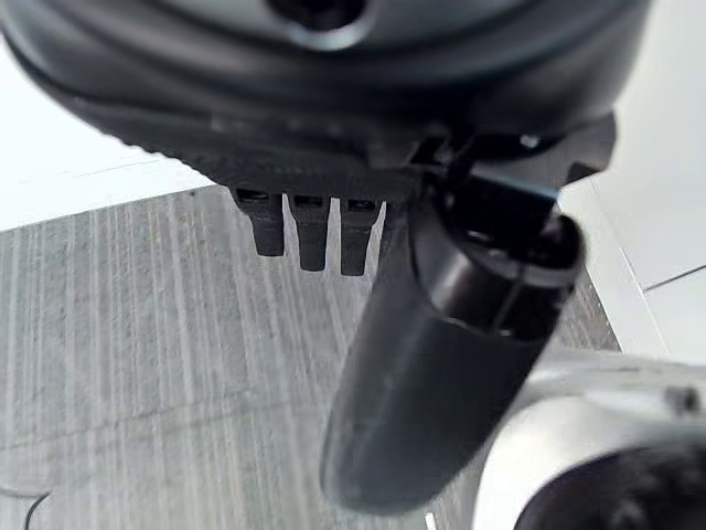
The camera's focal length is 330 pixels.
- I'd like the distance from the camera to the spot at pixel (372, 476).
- 7.6 cm.
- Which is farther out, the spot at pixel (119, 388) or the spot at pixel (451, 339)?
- The spot at pixel (119, 388).
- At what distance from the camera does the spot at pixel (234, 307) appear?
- 60.3 cm.
